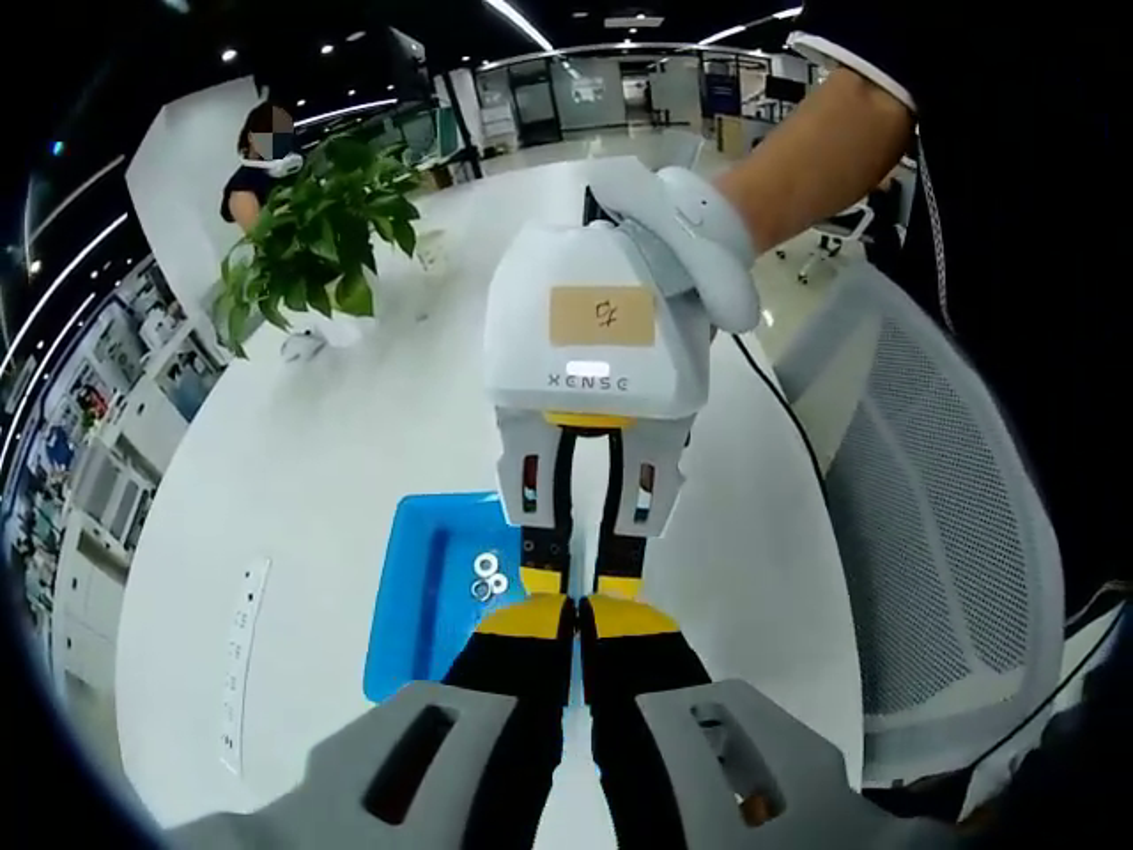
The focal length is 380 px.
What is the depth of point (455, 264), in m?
0.69
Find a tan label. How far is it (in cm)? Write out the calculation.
Location: (588, 314)
Edge pixels: (551, 316), (654, 316)
Apparent size = 654 - 551 = 103 px
Actual size ~ 2.6 cm
Depth = focal length * actual size / apparent size = 380 * 2.6 / 103 = 9.6 cm
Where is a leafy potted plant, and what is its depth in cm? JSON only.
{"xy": [305, 257], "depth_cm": 37.9}
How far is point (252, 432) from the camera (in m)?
0.46
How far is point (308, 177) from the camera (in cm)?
36.6
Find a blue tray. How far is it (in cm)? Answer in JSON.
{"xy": [427, 611], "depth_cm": 26.0}
